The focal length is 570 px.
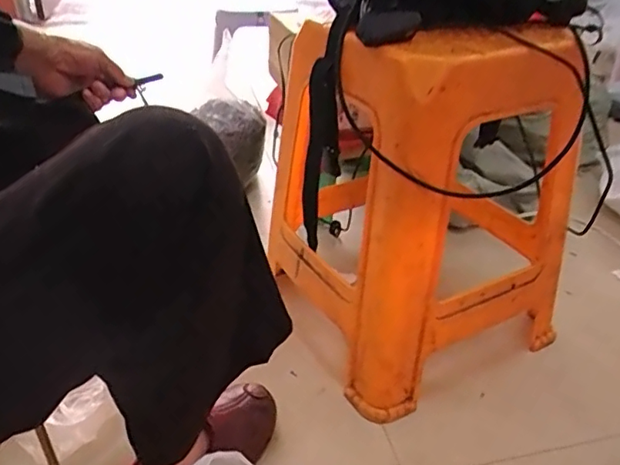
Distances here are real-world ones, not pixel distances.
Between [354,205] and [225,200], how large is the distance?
70.2 cm

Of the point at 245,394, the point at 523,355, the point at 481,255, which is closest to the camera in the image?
the point at 245,394

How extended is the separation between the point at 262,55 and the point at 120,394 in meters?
1.83

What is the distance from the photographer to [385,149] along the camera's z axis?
2.157ft

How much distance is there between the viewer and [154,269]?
1.330 feet

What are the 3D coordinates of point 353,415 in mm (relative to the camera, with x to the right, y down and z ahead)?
(60, 256, 795)

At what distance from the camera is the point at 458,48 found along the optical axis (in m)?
0.62

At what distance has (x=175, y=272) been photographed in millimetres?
416

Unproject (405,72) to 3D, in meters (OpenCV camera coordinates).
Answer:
(0.105, -0.175, 0.622)

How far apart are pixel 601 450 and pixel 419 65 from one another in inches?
21.47

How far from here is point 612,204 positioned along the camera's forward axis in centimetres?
126.0

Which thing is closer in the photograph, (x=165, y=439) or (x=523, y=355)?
(x=165, y=439)

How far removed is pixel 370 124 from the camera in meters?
0.68

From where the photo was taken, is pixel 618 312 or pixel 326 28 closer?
pixel 326 28

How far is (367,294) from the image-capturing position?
736 millimetres

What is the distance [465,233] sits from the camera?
1.23 m

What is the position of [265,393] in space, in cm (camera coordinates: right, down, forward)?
(-6.2, 22.4, 78.8)

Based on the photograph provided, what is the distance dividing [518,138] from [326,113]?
690mm

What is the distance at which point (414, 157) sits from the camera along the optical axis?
29.20 inches

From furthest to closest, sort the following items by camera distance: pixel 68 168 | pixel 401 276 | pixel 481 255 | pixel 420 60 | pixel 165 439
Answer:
pixel 481 255
pixel 401 276
pixel 420 60
pixel 165 439
pixel 68 168

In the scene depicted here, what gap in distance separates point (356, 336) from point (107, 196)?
0.46 m

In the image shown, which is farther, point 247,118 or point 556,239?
point 247,118

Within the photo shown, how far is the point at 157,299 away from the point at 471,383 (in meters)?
0.58
